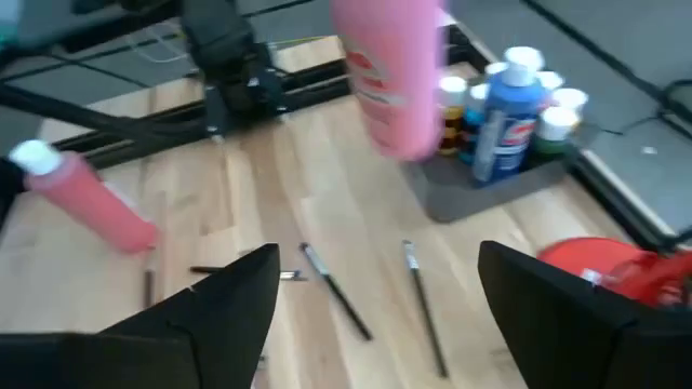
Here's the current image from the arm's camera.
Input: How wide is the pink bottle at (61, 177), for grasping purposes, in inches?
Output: About 1.8 inches, judging by the image.
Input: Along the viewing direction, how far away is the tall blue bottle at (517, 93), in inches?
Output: About 12.3 inches from the camera.
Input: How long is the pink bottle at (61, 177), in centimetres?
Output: Probably 16.9 centimetres.
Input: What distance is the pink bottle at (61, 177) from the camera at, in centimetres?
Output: I'd say 32.6 centimetres.
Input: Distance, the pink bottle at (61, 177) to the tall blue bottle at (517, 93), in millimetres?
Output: That's roughly 429 millimetres.
